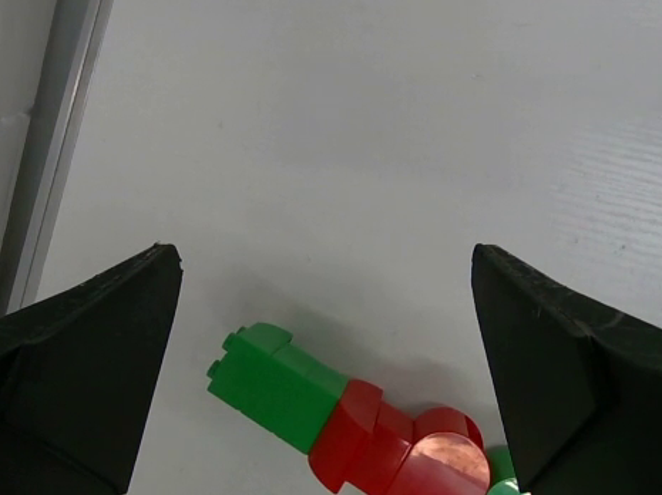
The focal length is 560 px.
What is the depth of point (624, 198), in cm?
27.9
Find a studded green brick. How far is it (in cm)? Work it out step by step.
Position in the image: (264, 379)
Opposite edges: (224, 345), (329, 415)
Size in the image = sqrt((329 - 224)^2 + (415 - 345)^2) = 126 px
Actual size: about 6.1 cm
Depth = focal length * actual size / size in the image = 560 * 6.1 / 126 = 27.1 cm
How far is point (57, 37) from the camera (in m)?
0.46
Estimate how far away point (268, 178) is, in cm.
33.0
